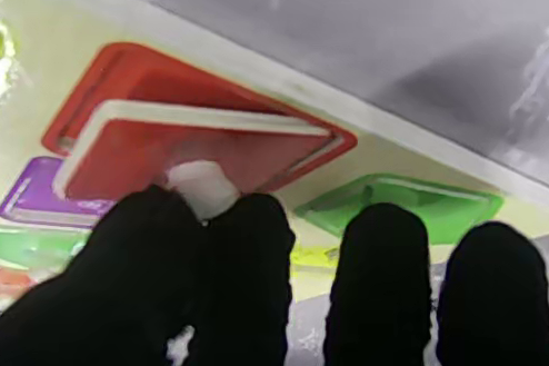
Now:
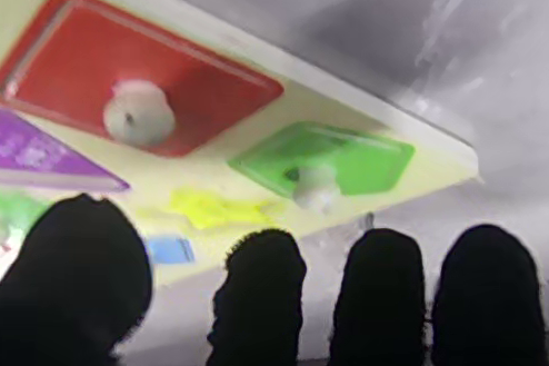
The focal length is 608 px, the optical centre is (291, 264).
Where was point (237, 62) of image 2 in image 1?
[307, 114]
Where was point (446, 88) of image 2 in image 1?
[544, 139]
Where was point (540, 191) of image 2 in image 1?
out of view
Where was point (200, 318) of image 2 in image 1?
hidden
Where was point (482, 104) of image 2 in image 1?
out of view
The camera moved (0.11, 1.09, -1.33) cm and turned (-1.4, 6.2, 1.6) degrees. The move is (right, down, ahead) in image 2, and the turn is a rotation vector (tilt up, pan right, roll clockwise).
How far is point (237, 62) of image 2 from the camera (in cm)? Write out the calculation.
Same point in image 1: (307, 114)
Lens distortion: small
Without the rotation = (307, 114) rotated by (1.4, -6.2, -1.6) degrees = (237, 98)
Disparity in y = 98 − 62 = 36 px
Pixels from centre = 98 − 264 = -166 px
Depth = (focal length × move down − pixels from centre × move ahead) / disparity = (608 × 1.09 − (-166) × (-1.33)) / 36 = (662.72 − 220.78) / 36 = 441.94 / 36 = 12.3 cm
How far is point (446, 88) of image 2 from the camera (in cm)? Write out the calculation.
Same point in image 1: (544, 139)
Lens distortion: small
Without the rotation = (544, 139) rotated by (1.4, -6.2, -1.6) degrees = (467, 123)
Disparity in y = 123 − 88 = 35 px
Pixels from centre = 123 − 264 = -141 px
Depth = (focal length × move down − pixels from centre × move ahead) / disparity = (608 × 1.09 − (-141) × (-1.33)) / 35 = (662.72 − 187.53) / 35 = 475.19 / 35 = 13.6 cm
